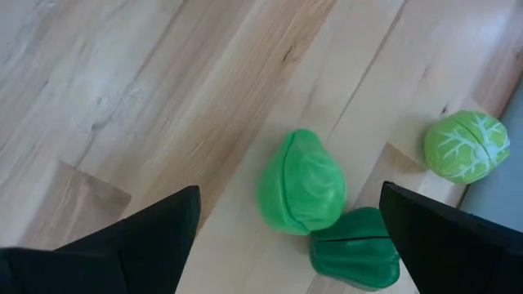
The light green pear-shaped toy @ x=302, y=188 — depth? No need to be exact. Roughly 13 cm from the viewpoint.
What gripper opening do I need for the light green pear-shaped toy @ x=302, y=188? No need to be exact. Probably around 5 cm.
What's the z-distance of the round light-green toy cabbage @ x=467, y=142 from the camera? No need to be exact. Estimated at 17 cm.
